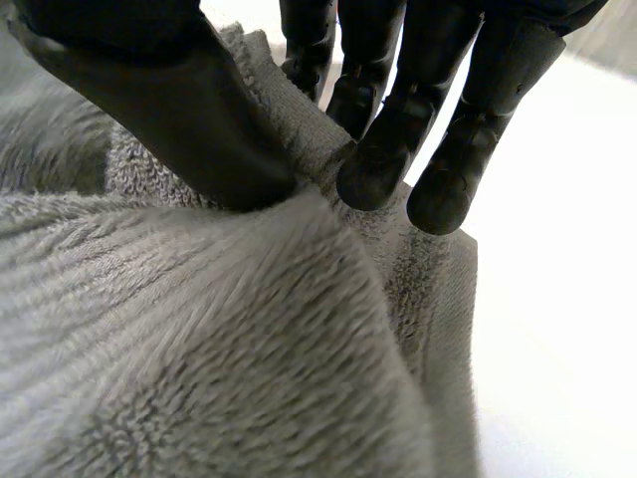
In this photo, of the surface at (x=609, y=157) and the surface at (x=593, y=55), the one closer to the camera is the surface at (x=609, y=157).
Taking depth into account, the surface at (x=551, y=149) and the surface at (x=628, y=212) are 7.9 centimeters apart.
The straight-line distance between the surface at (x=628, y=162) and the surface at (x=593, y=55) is 30.4 centimeters.
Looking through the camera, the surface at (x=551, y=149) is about 31.9 centimeters away.
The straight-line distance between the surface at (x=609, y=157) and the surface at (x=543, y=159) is 7.6 centimeters.
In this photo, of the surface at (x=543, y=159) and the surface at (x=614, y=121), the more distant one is the surface at (x=614, y=121).
